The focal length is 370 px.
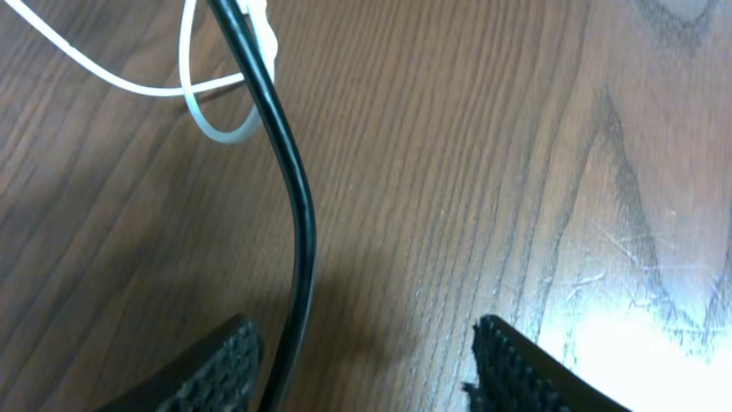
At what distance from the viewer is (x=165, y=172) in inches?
6.70

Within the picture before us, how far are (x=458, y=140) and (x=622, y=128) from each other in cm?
7.4

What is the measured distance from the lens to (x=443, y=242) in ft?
0.514

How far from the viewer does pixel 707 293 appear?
0.147m

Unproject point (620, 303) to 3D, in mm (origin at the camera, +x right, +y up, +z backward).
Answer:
(101, -39, -147)

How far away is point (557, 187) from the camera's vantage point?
0.160 m

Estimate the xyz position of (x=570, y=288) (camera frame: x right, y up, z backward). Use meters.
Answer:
(0.081, -0.033, -0.150)

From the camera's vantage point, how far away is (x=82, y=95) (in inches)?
7.17

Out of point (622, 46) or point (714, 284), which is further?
point (622, 46)

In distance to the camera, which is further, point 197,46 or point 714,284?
point 197,46

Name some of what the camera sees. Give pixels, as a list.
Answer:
- black cord (300, 218)

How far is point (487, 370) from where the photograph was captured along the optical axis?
0.091m

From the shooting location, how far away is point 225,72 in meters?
0.182

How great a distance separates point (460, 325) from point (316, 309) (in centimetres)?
5.8

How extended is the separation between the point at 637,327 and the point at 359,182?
0.126 meters

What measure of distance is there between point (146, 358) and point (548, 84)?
21.3cm

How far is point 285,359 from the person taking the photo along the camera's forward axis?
0.146 m

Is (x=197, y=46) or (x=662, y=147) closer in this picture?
(x=662, y=147)
